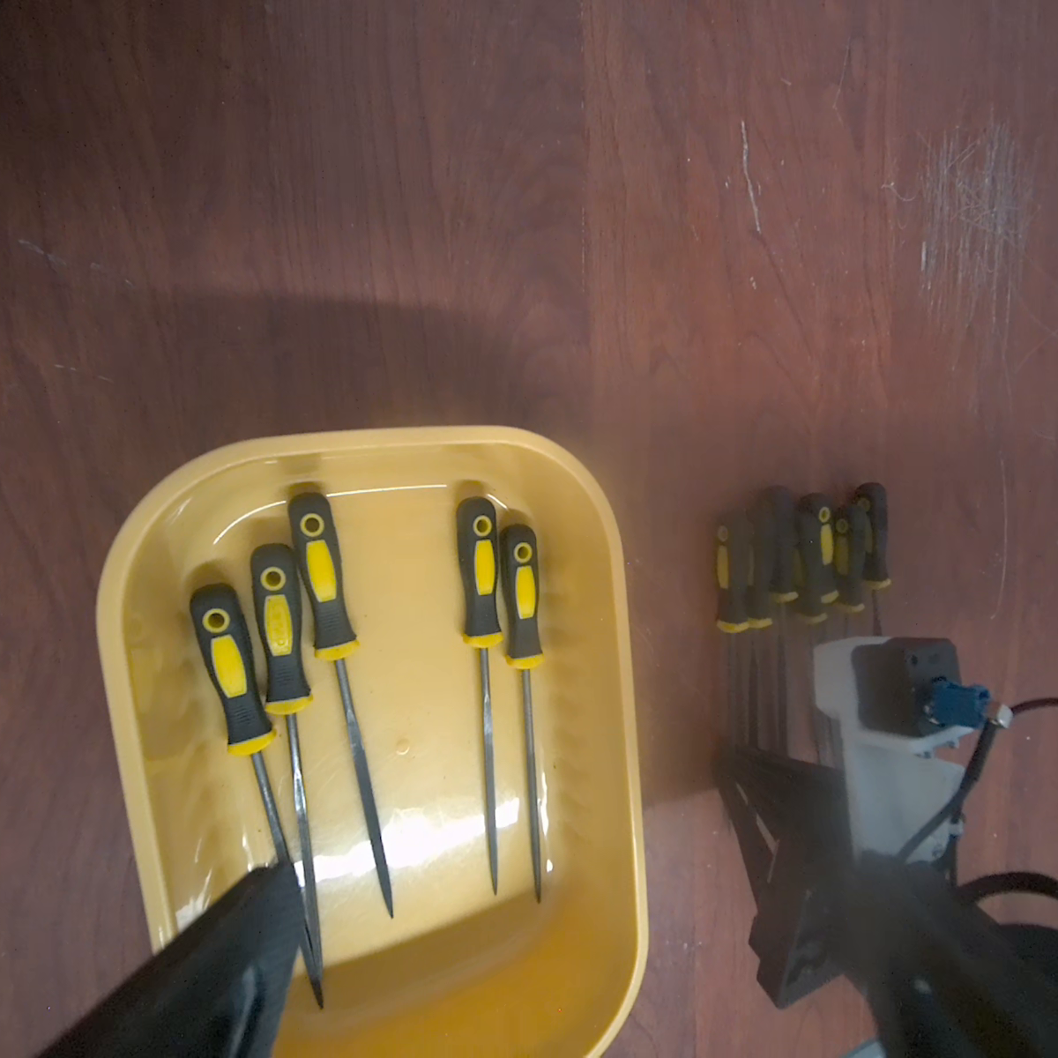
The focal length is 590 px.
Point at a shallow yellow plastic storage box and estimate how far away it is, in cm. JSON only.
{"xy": [479, 975], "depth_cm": 27.2}
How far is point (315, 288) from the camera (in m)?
0.236
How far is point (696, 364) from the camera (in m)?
0.314
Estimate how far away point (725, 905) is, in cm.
35.0
